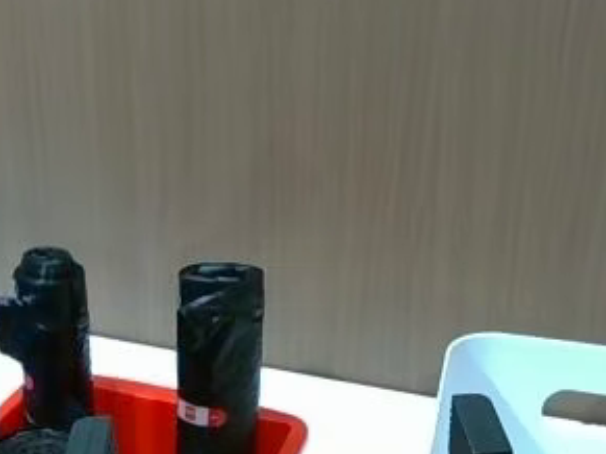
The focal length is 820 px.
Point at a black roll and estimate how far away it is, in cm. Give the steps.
Location: (219, 317)
Edges: (178, 413), (257, 413)
Size in the image = 257 - 178 = 79 px
Actual size ≈ 4.2 cm
Depth = focal length × actual size / size in the image = 820 × 4.2 / 79 = 43.6 cm
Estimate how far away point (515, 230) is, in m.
0.55
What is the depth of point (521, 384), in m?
0.47
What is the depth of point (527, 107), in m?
0.53
